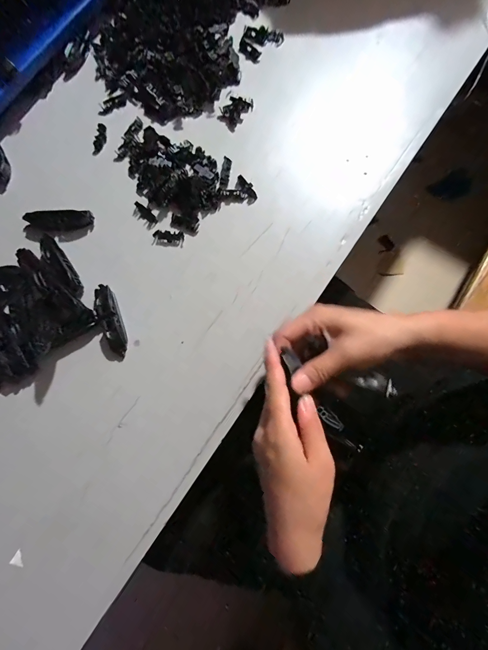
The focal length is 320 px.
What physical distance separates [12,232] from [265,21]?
0.43 metres

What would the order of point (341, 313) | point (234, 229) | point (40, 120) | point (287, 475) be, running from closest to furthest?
point (287, 475), point (341, 313), point (234, 229), point (40, 120)

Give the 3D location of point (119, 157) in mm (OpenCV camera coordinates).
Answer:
(-154, -207, 394)

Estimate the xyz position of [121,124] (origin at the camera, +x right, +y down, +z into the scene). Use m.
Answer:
(-0.155, -0.253, 0.403)

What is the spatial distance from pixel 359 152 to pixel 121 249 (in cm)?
30.9

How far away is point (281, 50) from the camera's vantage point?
42.2cm

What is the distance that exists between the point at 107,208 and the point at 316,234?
251mm

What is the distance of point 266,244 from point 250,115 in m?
0.18

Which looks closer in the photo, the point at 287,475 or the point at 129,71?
the point at 287,475

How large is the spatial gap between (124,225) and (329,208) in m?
0.24

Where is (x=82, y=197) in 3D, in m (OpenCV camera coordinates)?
(-0.197, -0.156, 0.388)

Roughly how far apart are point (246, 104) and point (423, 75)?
0.769 ft

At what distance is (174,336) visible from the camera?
0.36m

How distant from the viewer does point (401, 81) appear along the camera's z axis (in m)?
0.41

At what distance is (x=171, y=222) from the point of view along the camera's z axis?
0.37 m

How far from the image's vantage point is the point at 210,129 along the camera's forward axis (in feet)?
1.32

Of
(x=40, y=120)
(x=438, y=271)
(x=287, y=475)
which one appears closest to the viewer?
(x=287, y=475)

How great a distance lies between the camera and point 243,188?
1.242ft

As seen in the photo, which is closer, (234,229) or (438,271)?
(234,229)

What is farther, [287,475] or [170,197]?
[170,197]

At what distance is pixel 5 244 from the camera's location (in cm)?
36.7

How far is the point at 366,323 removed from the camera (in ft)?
0.90

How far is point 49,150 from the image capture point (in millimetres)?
404
